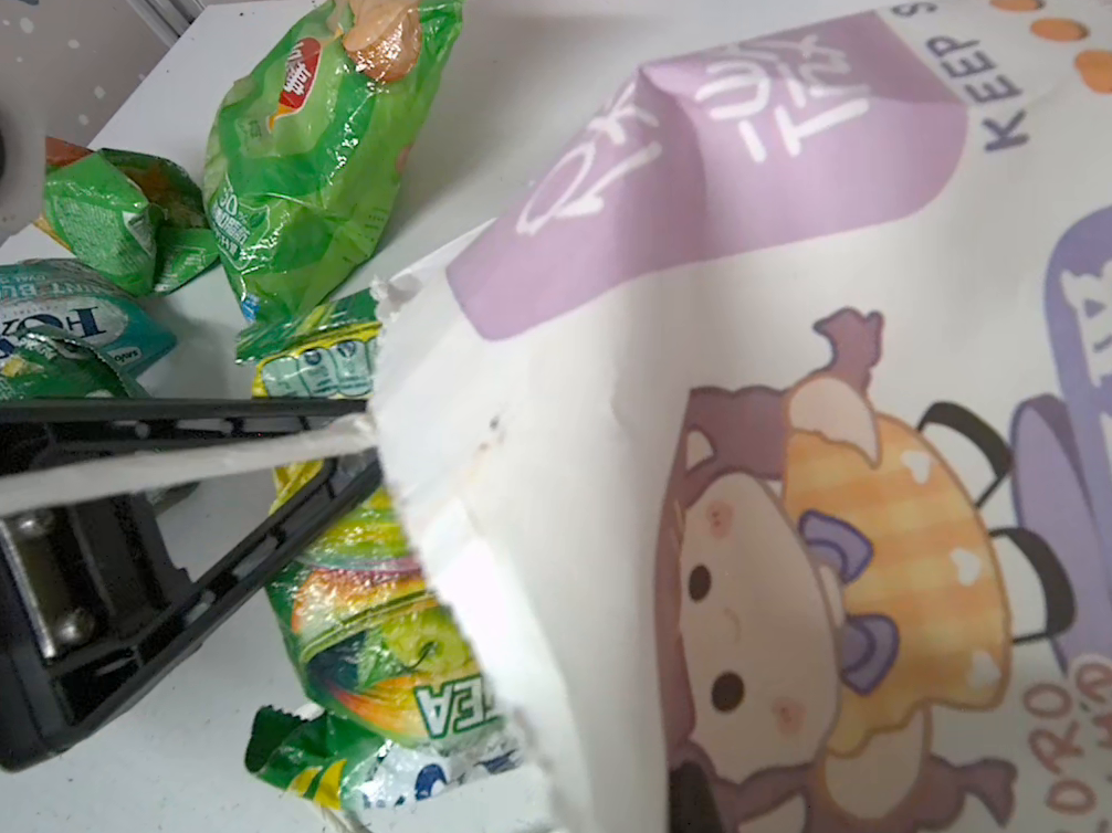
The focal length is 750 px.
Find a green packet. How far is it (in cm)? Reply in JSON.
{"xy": [124, 217], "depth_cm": 42.8}
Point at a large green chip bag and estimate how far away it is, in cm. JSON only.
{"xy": [315, 129], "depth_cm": 39.7}
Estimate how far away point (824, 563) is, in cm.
10.7
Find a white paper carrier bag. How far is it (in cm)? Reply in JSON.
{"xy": [1052, 429], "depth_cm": 10.8}
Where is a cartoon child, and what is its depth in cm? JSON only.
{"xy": [831, 558], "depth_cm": 10.7}
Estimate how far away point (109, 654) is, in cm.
14.7
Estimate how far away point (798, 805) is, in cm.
9.5
